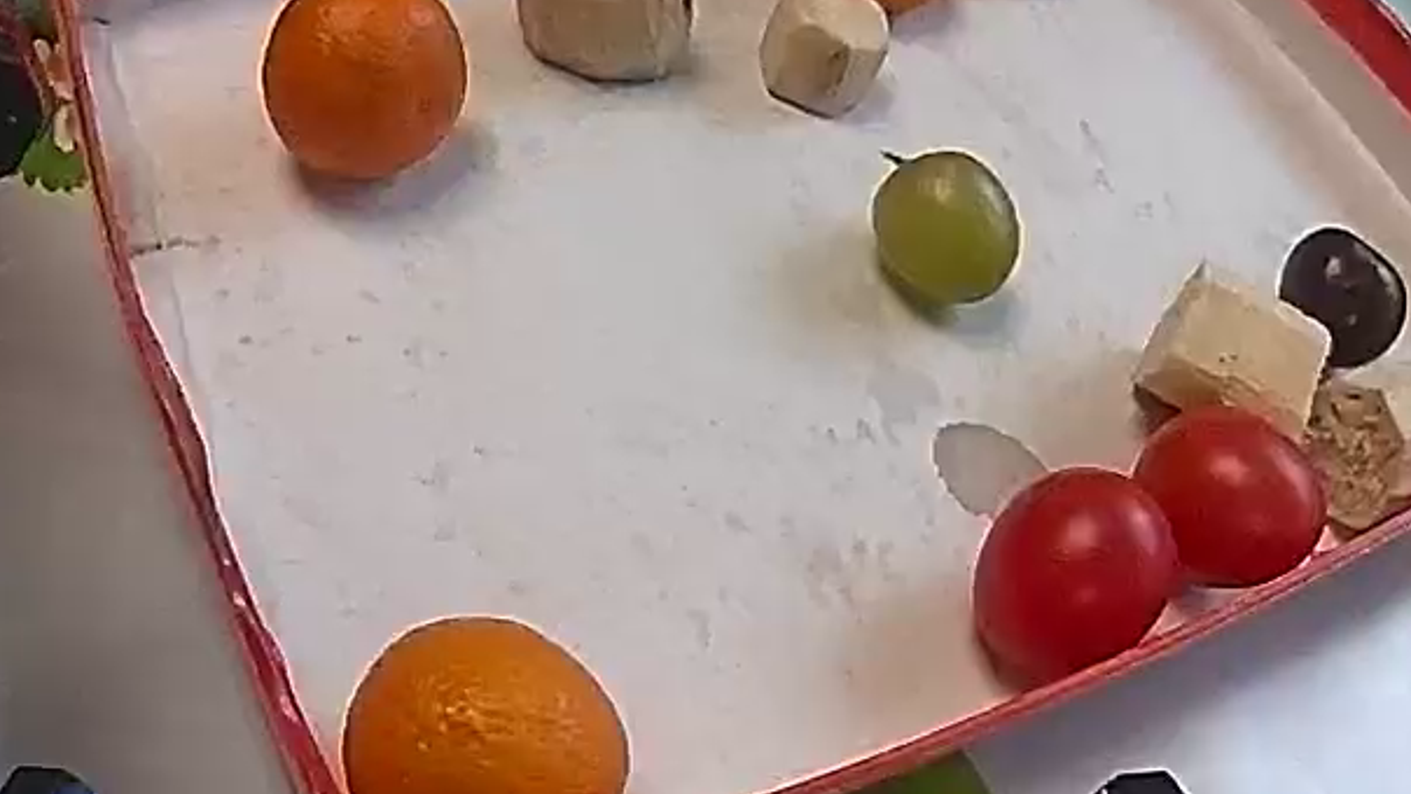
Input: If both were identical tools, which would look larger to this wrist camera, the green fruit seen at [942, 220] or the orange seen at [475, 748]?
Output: The orange
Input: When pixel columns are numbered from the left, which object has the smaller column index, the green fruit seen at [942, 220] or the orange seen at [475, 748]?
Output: The orange
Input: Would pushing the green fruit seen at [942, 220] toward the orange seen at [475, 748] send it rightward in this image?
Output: No
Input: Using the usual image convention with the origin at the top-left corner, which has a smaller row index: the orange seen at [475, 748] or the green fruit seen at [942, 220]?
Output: The green fruit
